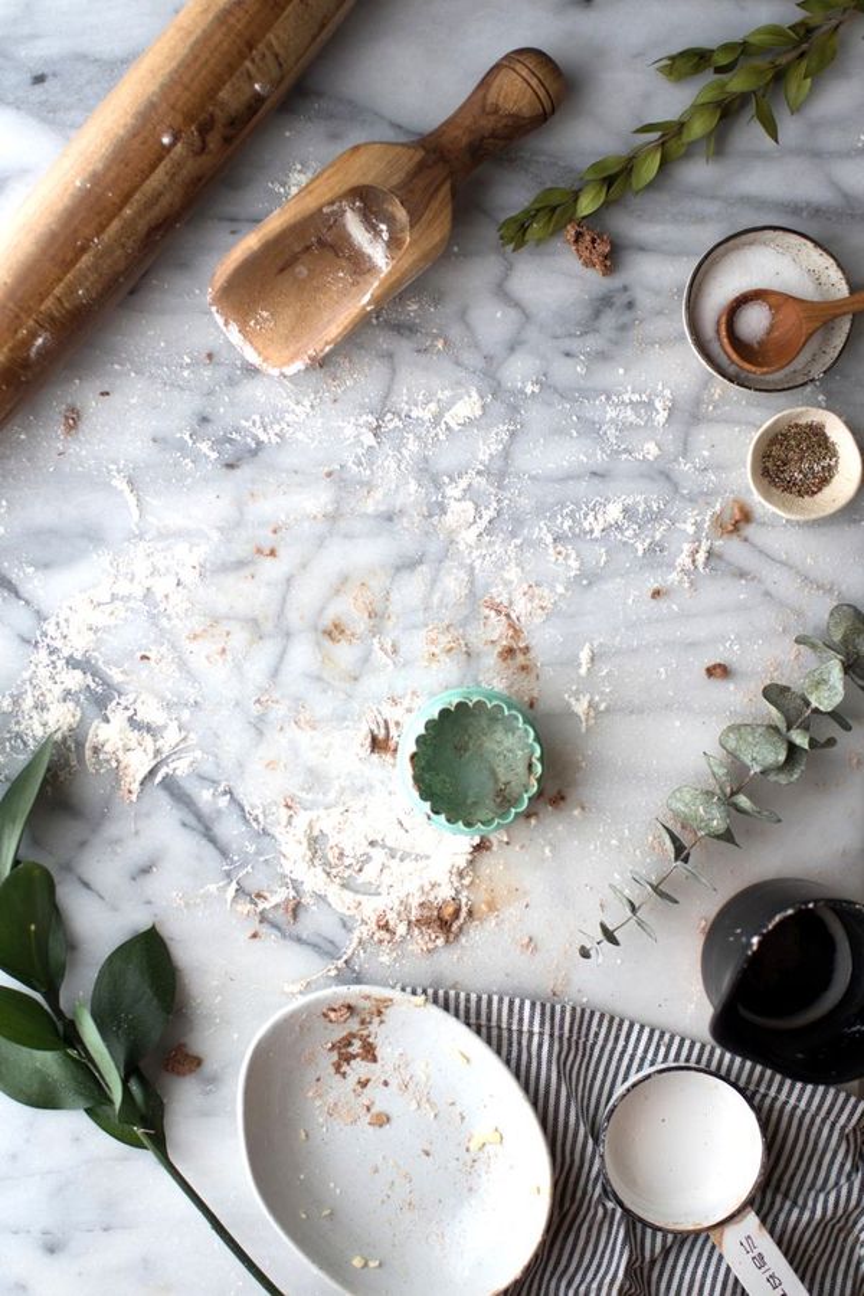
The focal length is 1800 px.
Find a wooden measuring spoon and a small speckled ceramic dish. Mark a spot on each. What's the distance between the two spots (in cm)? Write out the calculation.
Wooden measuring spoon: pixel (369, 222), depth ~ 78.5 cm
Small speckled ceramic dish: pixel (765, 271), depth ~ 80.2 cm
Difference across the image ~ 17.7 cm
Depth difference = 80.2 - 78.5 = 1.7 cm
Total distance = sqrt(difference across the image**2 + depth difference**2) = sqrt(17.7**2 + 1.7**2) = 17.8 cm
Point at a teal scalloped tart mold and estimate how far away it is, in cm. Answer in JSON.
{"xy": [470, 761], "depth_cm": 80.5}
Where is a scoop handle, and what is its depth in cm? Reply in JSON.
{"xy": [498, 110], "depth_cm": 77.2}
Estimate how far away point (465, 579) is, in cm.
81.7
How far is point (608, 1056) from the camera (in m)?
0.817
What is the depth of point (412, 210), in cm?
77.1
